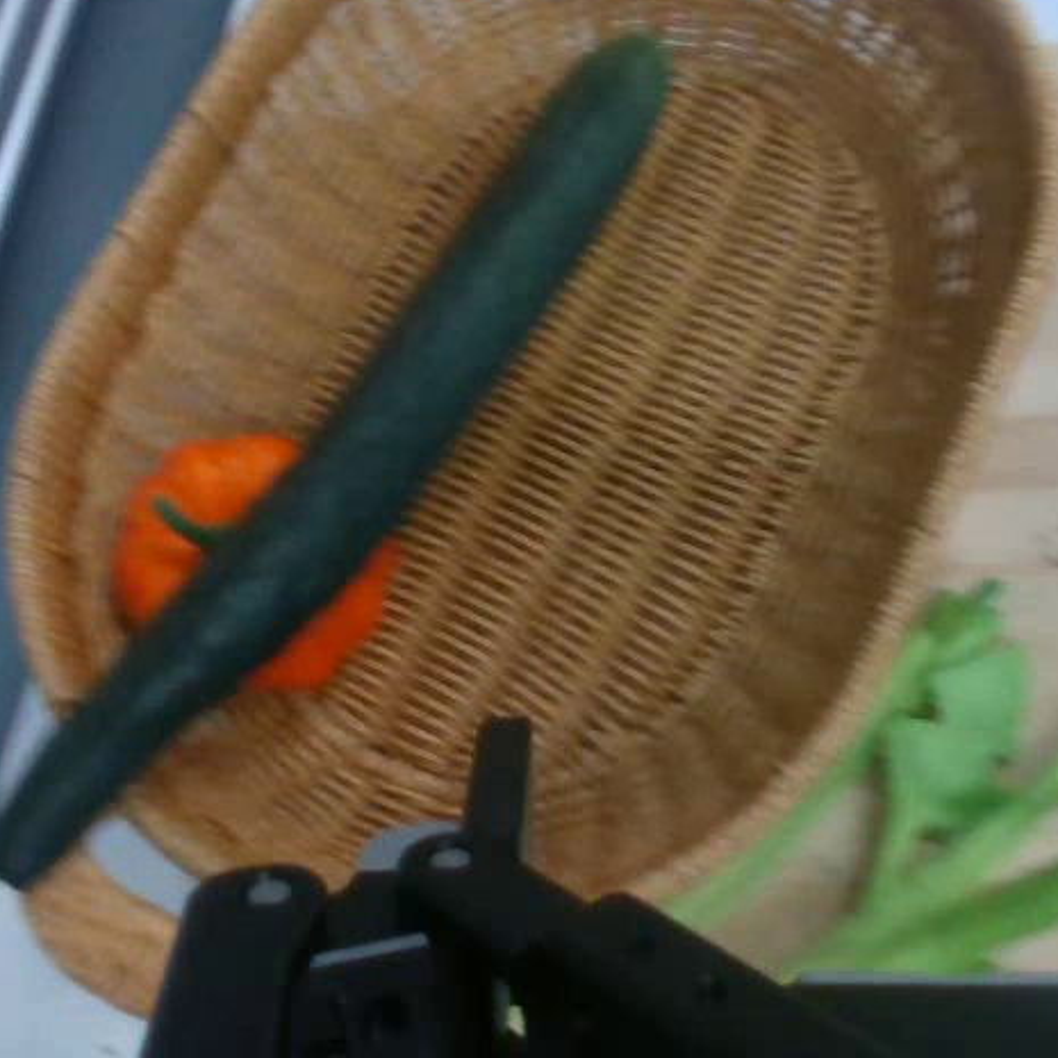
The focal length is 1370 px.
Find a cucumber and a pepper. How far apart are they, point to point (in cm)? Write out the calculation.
Cucumber: at (374, 447), depth ≈ 39.8 cm
Pepper: at (178, 549), depth ≈ 40.8 cm
Gap across the image ≈ 6.6 cm
Depth gap = 40.8 − 39.8 = 1.0 cm
Total distance = √(gap across the image² + depth gap²) = √(6.6² + 1.0²) = 6.7 cm
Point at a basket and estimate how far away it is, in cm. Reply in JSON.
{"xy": [852, 353], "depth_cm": 45.2}
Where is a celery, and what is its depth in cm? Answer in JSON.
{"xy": [963, 806], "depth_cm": 40.3}
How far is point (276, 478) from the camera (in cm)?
40.2
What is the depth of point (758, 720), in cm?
39.9
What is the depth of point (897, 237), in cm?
45.9
